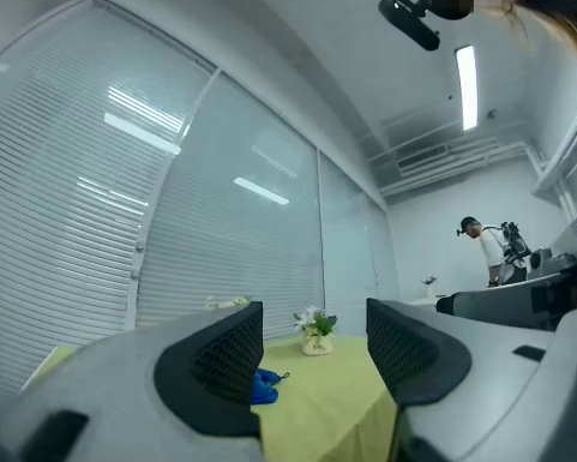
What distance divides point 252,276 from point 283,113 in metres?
1.294

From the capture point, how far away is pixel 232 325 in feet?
0.232

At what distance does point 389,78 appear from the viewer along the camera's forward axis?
160.5 cm

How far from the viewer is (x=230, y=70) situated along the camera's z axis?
3.267 ft

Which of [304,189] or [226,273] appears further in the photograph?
[304,189]

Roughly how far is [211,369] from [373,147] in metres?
3.413

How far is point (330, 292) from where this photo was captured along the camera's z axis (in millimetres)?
1289

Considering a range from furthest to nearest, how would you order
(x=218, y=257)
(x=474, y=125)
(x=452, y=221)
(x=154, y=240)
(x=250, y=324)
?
1. (x=452, y=221)
2. (x=474, y=125)
3. (x=218, y=257)
4. (x=154, y=240)
5. (x=250, y=324)

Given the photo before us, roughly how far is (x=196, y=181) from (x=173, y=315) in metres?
0.553

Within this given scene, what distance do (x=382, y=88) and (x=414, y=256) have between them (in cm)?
263.1

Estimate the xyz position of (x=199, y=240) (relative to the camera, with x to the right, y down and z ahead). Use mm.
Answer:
(-373, 44, 742)

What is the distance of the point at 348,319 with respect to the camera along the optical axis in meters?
1.377

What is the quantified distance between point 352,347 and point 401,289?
2.485 meters

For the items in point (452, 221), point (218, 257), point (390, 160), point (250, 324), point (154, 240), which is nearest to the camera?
point (250, 324)

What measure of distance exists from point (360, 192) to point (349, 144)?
0.762 metres

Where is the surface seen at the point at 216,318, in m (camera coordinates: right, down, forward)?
(-0.032, 0.039, 0.076)

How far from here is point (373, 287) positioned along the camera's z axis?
6.189 feet

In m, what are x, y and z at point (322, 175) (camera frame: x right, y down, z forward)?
(0.306, -0.511, 1.604)

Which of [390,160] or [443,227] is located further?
[390,160]

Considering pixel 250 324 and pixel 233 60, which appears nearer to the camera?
pixel 250 324

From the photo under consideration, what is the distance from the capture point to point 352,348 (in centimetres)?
67.2

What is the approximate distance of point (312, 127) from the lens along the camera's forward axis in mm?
1659

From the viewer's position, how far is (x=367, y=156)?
2908mm
